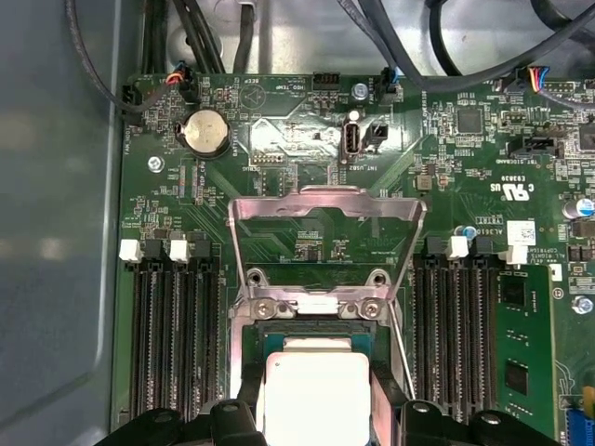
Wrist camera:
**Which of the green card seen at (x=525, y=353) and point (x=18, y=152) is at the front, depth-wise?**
point (x=18, y=152)

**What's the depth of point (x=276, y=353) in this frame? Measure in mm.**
149

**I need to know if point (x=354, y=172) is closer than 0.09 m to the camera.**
No.

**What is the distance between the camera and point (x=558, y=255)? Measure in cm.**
16.8

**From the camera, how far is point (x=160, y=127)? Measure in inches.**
6.8

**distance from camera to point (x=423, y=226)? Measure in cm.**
16.9

